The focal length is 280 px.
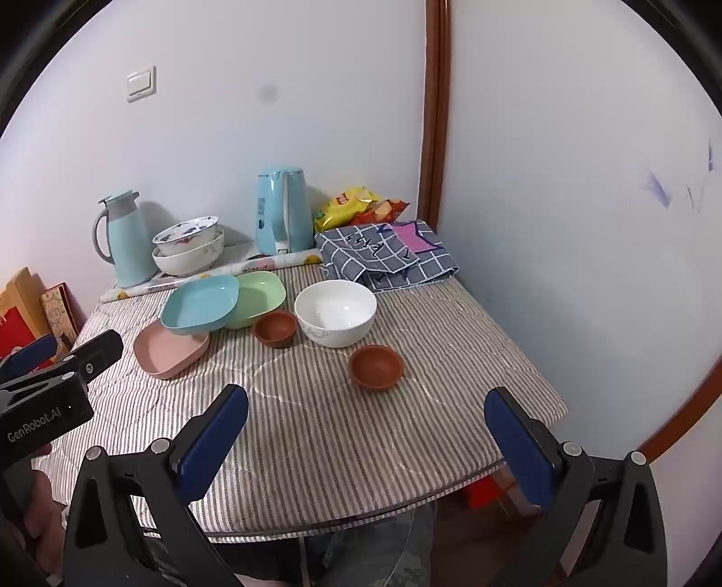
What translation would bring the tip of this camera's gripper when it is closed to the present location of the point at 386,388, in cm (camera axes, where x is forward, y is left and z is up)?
(20.7, -2.4, -6.4)

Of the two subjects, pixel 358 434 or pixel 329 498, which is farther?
pixel 358 434

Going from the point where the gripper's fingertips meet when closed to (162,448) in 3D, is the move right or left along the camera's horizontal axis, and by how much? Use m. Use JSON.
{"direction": "left", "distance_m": 0.063}

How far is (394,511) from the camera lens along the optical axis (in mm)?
252

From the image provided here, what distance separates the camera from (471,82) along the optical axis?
48.9 centimetres

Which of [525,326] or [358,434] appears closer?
[358,434]

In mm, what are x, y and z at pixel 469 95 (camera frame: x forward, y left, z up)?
(515, -260, 534)

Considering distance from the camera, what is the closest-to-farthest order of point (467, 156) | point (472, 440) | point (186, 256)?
point (472, 440)
point (186, 256)
point (467, 156)

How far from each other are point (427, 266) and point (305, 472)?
1.488ft

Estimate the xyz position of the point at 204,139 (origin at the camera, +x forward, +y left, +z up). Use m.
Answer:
(0.523, 0.412, 0.427)

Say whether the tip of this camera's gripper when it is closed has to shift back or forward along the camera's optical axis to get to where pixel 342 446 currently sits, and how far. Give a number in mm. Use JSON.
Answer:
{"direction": "forward", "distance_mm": 162}

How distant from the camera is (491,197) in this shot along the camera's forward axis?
572mm

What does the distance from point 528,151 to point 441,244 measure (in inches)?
11.54

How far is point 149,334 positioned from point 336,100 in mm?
695

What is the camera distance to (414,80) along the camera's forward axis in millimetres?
586

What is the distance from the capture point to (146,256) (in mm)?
531

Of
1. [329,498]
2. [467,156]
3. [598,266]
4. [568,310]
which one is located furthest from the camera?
[467,156]

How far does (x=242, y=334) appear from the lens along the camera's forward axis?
0.429 m

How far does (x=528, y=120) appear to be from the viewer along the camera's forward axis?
39.2 cm

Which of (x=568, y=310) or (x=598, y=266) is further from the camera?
(x=568, y=310)

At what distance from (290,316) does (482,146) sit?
1.889 feet

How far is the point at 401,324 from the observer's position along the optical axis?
0.464 m

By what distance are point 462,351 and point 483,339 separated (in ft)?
0.182

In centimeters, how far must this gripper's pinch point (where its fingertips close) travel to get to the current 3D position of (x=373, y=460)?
20.2

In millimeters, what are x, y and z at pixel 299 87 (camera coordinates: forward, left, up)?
(528, 171, 558)

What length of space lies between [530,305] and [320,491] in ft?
1.731

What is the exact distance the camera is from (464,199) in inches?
26.38
